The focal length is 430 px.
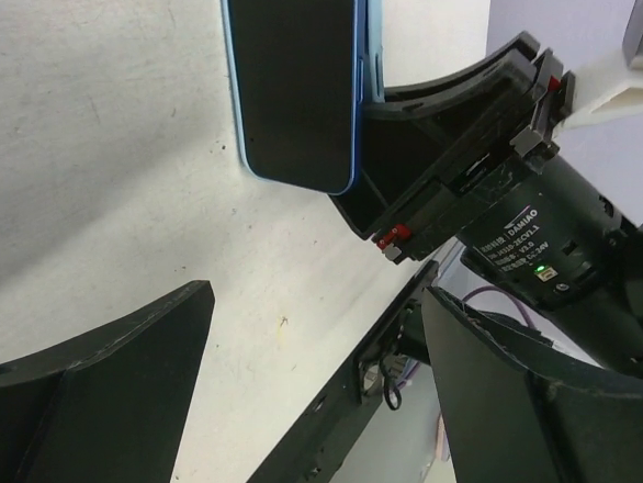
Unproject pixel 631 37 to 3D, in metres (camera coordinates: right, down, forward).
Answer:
(0.103, -0.068, 0.140)

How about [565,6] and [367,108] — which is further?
[565,6]

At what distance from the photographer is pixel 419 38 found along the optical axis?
373 millimetres

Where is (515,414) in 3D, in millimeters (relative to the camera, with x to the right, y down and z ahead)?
(34, 31, 75)

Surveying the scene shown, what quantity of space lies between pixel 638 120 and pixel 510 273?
0.487 metres

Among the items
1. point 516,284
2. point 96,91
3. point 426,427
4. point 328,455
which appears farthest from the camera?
point 426,427

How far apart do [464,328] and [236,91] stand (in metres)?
0.168

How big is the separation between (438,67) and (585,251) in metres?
0.305

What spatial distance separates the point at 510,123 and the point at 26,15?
0.166m

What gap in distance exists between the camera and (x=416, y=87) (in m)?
0.206

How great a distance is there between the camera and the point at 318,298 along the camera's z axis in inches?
13.40

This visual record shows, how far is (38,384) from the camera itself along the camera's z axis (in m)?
0.064

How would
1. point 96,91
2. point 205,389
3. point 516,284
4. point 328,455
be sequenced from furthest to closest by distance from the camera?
point 328,455 → point 205,389 → point 516,284 → point 96,91

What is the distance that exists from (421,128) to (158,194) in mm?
120

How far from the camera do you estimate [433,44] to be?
39.8 centimetres

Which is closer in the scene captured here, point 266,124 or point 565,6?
point 266,124

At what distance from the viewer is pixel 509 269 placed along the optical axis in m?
0.184

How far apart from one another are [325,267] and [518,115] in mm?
211

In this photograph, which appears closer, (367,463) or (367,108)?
(367,108)

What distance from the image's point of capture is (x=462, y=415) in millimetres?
105

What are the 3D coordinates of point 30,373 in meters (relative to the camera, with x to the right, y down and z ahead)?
(-0.049, 0.022, 0.072)

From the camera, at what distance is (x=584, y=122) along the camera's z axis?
0.145 meters

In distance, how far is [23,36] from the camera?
14.3 centimetres
